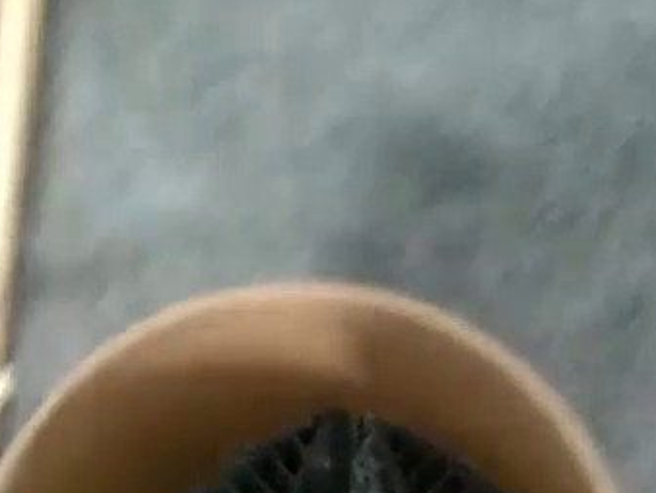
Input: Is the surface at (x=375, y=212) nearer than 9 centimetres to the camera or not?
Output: No.
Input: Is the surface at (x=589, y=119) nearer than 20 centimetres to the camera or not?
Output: Yes.
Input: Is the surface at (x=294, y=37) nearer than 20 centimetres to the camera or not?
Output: Yes.
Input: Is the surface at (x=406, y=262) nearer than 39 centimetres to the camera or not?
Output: Yes.
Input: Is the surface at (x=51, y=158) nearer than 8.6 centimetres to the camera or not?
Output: No.
